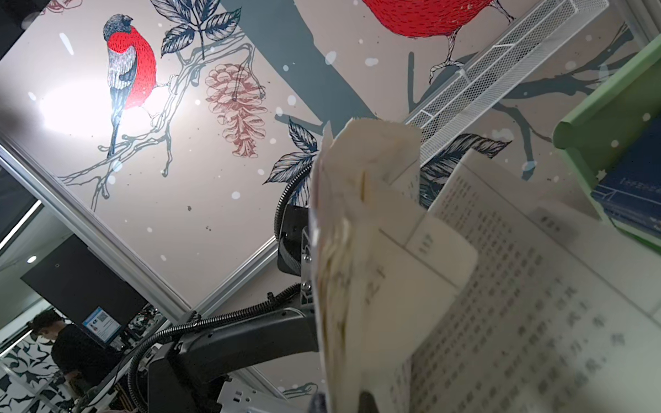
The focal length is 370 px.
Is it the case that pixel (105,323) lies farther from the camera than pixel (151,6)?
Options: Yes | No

Yes

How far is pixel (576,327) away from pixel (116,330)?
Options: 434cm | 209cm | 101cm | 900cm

101cm

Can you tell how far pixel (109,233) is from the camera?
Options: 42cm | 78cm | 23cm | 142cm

78cm

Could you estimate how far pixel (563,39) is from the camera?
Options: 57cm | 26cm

57cm

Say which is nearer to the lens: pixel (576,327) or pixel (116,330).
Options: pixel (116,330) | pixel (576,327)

pixel (576,327)

